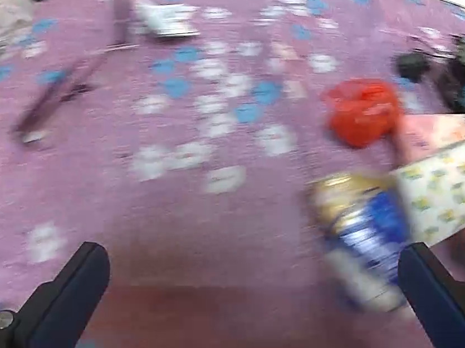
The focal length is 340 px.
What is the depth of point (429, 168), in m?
0.198
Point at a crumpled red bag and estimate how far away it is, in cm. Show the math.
Location: (361, 112)
Edge pixels: (363, 78), (366, 147)
Span in pixels = √((366 - 363)² + (147 - 78)²) = 69 px
Actual span ≈ 5.1 cm
Depth = focal length × actual span / span in pixels = 340 × 5.1 / 69 = 25.1 cm
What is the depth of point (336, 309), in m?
0.178
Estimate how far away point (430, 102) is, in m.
0.291
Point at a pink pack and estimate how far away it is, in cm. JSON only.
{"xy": [436, 132], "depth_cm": 23.6}
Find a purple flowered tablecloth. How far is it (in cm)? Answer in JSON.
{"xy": [200, 159], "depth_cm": 23.2}
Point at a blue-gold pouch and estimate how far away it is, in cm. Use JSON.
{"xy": [361, 237], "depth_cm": 17.8}
